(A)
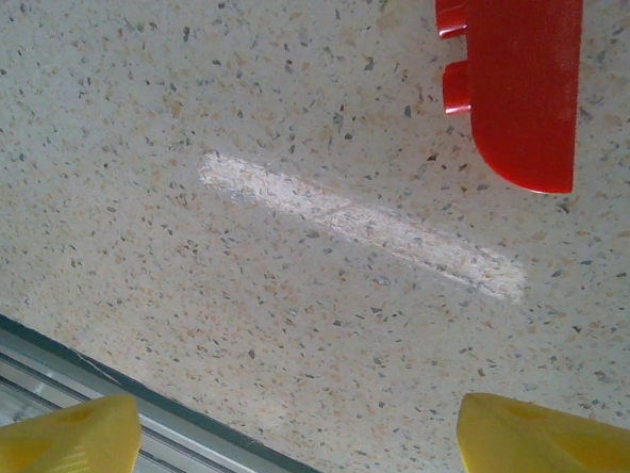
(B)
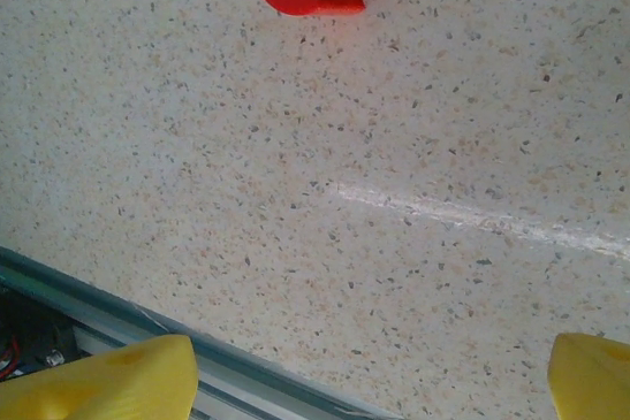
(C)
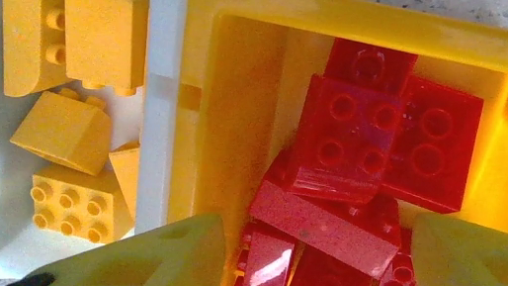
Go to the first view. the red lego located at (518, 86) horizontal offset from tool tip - 44 millimeters to the right
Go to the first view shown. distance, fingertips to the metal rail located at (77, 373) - 224 millimeters
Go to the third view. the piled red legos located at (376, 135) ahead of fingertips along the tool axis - 46 millimeters
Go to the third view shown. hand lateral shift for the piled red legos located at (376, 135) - 21 millimeters to the right
